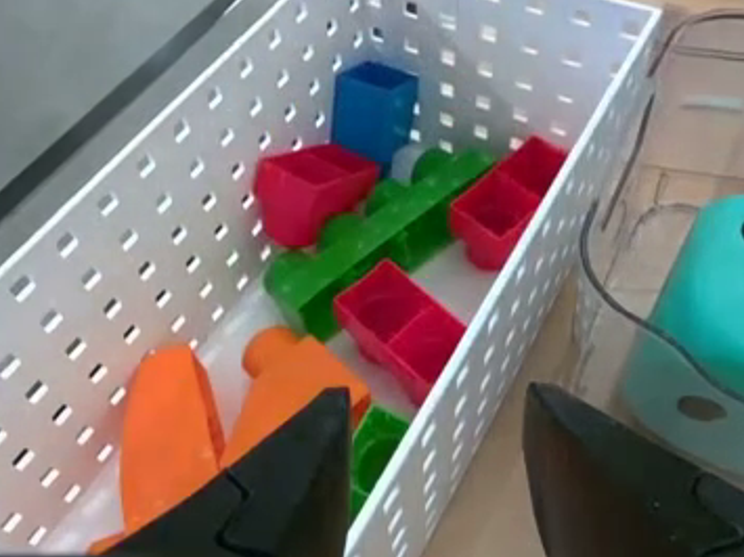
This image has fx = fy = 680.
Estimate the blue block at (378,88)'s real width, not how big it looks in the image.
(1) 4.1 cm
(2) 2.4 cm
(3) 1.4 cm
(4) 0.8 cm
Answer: (1) 4.1 cm
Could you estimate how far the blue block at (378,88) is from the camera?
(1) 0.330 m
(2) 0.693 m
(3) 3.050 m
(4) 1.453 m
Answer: (1) 0.330 m
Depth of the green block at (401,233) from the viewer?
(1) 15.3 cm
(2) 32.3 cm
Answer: (2) 32.3 cm
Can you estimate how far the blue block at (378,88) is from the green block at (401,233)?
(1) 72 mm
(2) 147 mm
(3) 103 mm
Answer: (1) 72 mm
